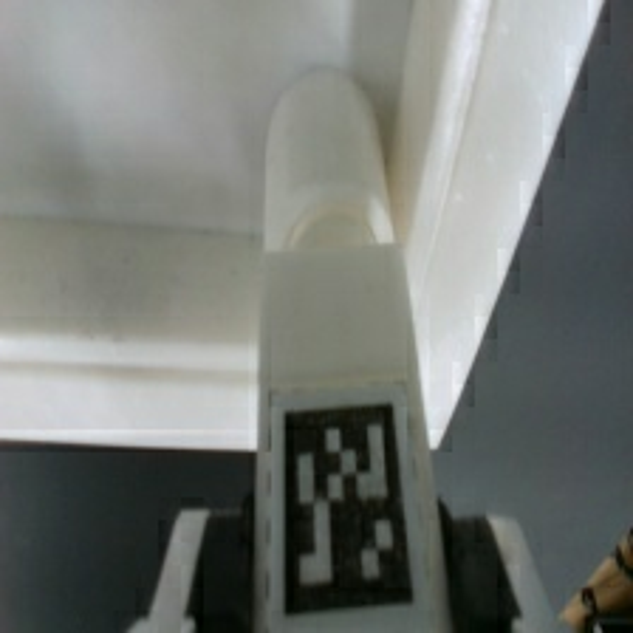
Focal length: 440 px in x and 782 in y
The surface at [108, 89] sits 11.9 cm from the camera.
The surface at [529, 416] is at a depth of 19.8 cm.
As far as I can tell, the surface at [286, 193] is 10.8 cm from the camera.
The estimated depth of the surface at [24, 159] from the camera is 12.7 cm.
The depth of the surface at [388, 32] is 11.5 cm.
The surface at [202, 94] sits 12.1 cm from the camera.
